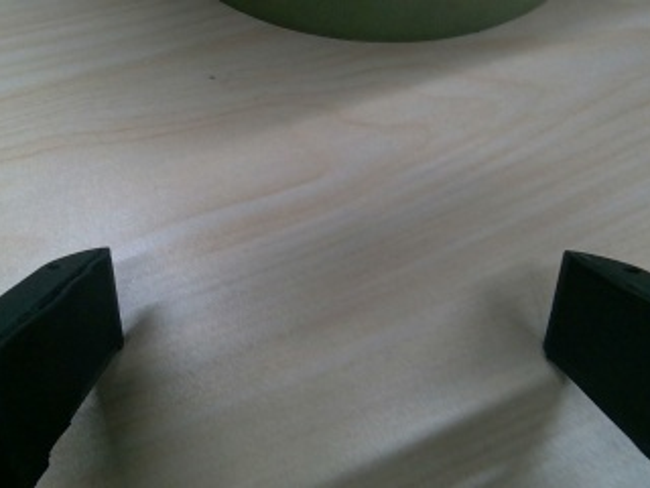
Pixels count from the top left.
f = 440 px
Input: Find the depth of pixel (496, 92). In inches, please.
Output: That's 5.3 inches.
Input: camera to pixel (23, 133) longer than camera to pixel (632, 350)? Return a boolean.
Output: True
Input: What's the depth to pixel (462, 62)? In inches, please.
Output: Approximately 5.5 inches.
